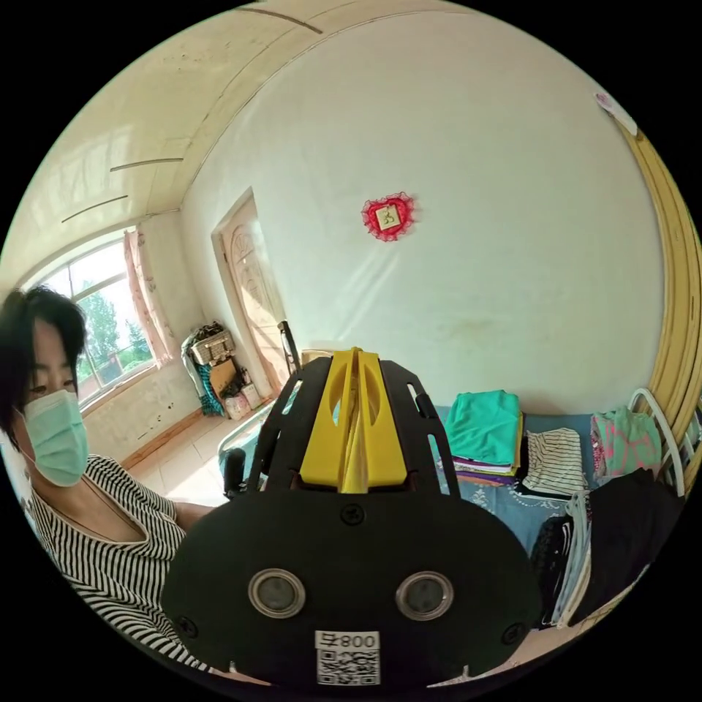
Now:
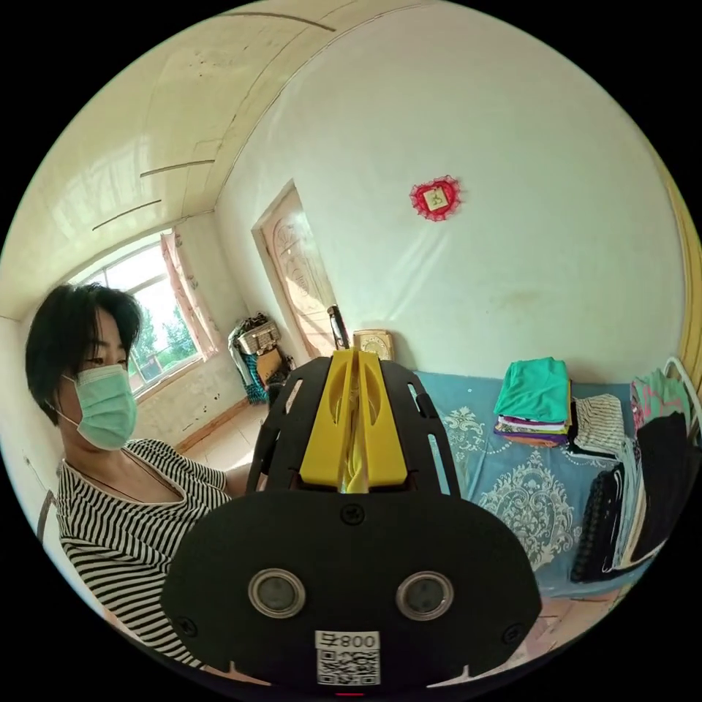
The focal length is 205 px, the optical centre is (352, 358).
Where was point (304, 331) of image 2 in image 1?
[258, 344]
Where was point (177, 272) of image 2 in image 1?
[136, 272]
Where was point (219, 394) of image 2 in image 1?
[173, 403]
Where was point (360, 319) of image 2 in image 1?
[309, 337]
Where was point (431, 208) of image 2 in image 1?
[382, 227]
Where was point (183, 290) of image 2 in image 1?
[141, 292]
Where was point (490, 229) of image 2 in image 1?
[444, 252]
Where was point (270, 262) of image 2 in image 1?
[227, 269]
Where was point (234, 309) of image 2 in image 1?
[190, 316]
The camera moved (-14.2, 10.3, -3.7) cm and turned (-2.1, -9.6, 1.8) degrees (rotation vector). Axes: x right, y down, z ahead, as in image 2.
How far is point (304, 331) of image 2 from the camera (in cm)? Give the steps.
Match in image 1: (258, 344)
Lens distortion: small
With the camera's turn undone = (258, 344) rotated by (2.1, 9.6, -1.8) degrees = (296, 340)
Parallax in y = 340 − 331 = 9 px, too small to triangulate
Depth by eye ≈ 253.2 cm
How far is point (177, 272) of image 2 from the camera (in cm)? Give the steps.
Match in image 1: (136, 272)
Lens distortion: too large to triangulate
Depth by eye ≈ 229.1 cm
